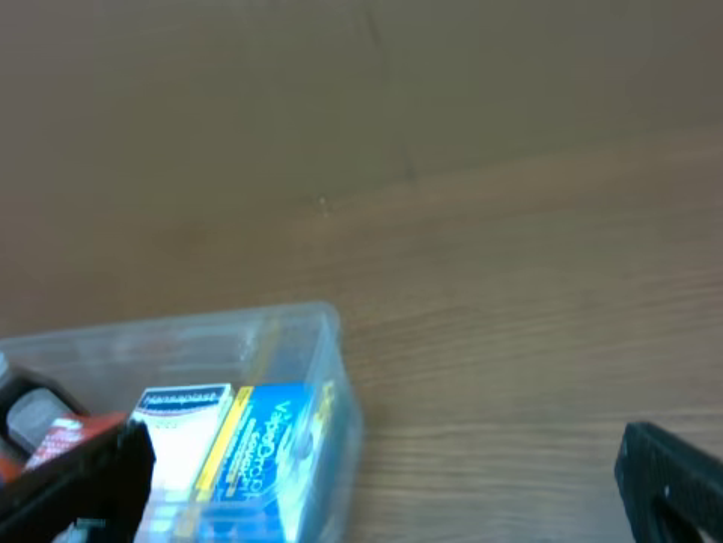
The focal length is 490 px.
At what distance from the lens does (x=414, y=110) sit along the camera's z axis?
576 mm

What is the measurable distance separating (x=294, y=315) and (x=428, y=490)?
142mm

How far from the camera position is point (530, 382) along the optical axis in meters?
0.340

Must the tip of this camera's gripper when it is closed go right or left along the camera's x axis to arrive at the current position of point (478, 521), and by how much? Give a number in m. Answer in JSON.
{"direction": "right", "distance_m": 0.064}

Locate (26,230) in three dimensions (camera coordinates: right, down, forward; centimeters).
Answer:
(-53.3, -6.6, 79.0)

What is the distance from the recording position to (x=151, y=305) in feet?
1.928

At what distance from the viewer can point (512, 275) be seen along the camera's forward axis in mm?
431

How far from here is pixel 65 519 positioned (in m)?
0.073

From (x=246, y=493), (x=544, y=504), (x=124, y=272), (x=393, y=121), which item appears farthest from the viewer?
(x=124, y=272)

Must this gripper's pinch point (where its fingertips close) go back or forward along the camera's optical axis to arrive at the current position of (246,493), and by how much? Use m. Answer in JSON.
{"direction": "forward", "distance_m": 0.204}

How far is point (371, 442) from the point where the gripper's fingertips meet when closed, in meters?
0.262

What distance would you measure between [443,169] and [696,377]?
388 millimetres

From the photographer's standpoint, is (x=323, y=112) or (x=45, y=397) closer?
(x=45, y=397)

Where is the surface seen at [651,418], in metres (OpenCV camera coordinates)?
(0.178, 0.090, 0.292)

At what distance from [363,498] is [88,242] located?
0.671m

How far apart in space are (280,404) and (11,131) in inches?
23.83

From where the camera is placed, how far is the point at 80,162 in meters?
0.693

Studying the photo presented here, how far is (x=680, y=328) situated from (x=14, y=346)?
0.516 meters

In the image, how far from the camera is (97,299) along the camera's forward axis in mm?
641

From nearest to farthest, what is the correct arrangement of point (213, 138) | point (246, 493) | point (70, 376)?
point (246, 493) < point (70, 376) < point (213, 138)

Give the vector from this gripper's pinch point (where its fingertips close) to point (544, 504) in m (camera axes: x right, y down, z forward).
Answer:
(0.101, 0.098, 0.179)

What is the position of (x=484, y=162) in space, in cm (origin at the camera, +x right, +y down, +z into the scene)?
(15.3, -13.6, 60.2)

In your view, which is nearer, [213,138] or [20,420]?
[20,420]

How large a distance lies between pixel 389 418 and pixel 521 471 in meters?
0.099

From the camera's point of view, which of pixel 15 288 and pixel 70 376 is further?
pixel 15 288

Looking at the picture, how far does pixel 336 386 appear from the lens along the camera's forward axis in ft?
0.991

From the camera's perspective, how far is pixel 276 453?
12.46 inches
